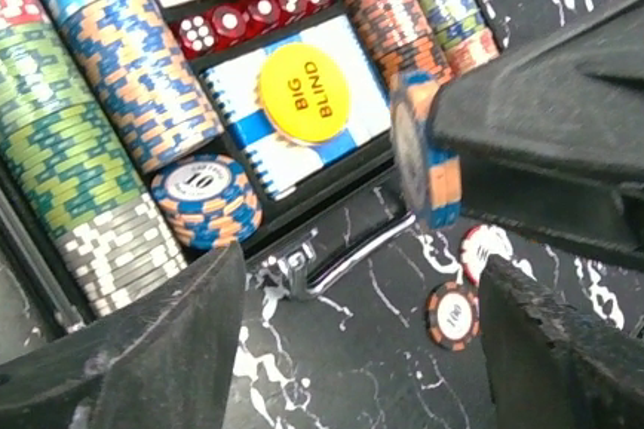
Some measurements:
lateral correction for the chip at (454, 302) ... Right
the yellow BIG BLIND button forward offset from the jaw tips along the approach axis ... 151 mm
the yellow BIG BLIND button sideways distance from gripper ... 28 mm left
